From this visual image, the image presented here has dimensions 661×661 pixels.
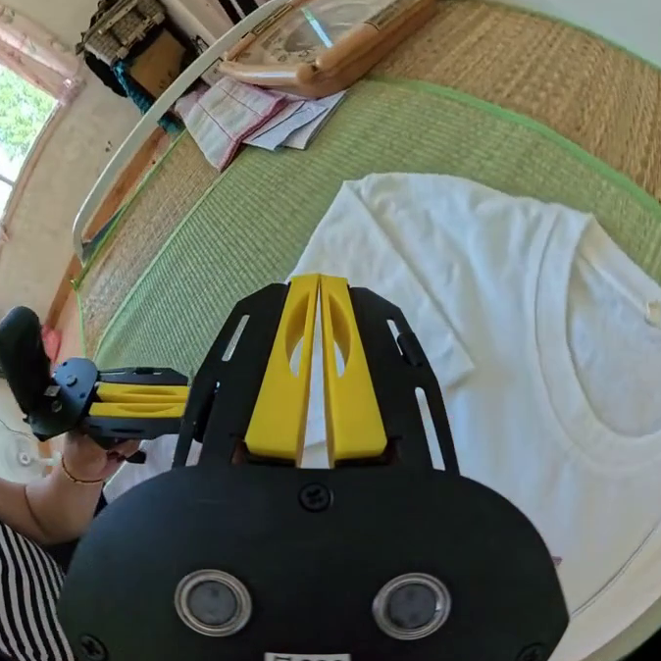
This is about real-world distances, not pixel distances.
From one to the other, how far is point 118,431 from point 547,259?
0.363 meters

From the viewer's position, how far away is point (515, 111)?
190 mm

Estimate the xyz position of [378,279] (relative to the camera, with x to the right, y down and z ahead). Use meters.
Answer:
(0.043, -0.045, 0.240)

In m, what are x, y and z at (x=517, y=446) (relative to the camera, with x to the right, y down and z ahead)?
(0.137, 0.091, 0.171)

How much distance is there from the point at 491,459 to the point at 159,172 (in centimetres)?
76.6

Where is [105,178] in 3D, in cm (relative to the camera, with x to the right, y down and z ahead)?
(-56.7, -35.6, 47.2)

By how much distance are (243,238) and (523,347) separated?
1.056 feet

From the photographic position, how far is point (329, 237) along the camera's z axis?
26.9 cm

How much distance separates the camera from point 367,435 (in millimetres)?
67

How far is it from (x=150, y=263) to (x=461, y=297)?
48.8 cm

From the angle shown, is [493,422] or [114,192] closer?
[493,422]

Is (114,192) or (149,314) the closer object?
(149,314)

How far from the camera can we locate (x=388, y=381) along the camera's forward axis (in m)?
0.079

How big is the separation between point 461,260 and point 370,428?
0.624 feet

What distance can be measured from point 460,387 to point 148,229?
0.584 m

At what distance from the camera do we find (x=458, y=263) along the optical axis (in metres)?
0.210

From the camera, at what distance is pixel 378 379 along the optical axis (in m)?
0.080

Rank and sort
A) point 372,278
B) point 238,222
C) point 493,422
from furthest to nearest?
point 238,222, point 372,278, point 493,422

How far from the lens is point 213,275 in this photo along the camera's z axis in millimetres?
337

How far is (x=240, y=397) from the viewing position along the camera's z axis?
7.2 centimetres

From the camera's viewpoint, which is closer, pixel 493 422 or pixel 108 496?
pixel 493 422

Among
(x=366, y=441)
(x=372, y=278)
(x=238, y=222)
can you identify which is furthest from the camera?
(x=238, y=222)

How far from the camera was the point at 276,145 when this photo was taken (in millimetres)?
322
